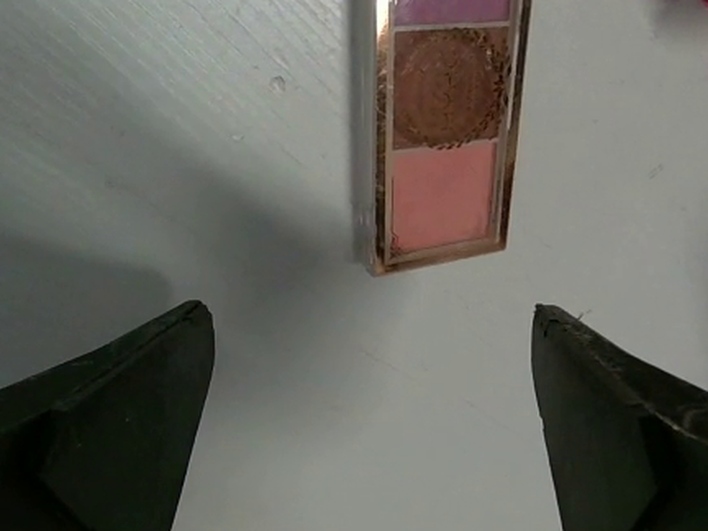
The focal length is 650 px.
**Question:** Does the point at [625, 149] sit beyond the 5 in mark from the camera?
**Answer:** Yes

**Question:** Between the point at [561, 208] and the point at [449, 140], which is further from where the shot was taken?
**Answer:** The point at [561, 208]

**Question:** Please tell me the depth of the long eyeshadow palette located at [446, 66] as seen from the camera.
**Answer:** Approximately 6.6 in

